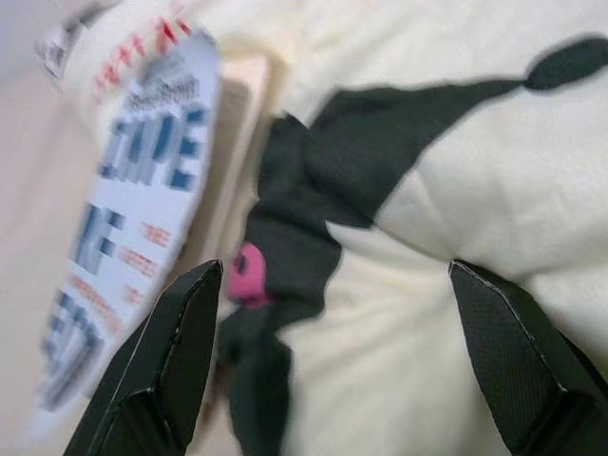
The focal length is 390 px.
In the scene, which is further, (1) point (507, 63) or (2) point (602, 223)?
(1) point (507, 63)

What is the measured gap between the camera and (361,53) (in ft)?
0.512

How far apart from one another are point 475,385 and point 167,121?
18.6 cm

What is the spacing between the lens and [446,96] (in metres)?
0.113

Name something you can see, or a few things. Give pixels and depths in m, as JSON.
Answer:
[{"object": "book", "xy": [124, 229], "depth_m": 0.206}]

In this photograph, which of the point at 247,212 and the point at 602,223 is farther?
the point at 247,212

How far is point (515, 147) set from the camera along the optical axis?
9.0cm

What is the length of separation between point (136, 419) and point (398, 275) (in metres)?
0.087

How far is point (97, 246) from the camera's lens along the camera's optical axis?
226 mm

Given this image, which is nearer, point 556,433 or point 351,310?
point 556,433

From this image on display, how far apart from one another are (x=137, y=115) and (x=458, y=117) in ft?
0.676

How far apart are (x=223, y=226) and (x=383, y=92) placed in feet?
0.302

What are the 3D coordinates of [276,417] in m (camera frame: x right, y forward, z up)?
(-0.010, 0.129, -0.066)

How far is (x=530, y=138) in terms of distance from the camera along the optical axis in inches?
3.49

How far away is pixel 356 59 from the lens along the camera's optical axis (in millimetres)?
158

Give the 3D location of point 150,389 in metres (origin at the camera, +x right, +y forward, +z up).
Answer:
(-0.026, 0.064, -0.028)

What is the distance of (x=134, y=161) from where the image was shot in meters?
0.226

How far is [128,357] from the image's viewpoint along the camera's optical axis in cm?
7.1
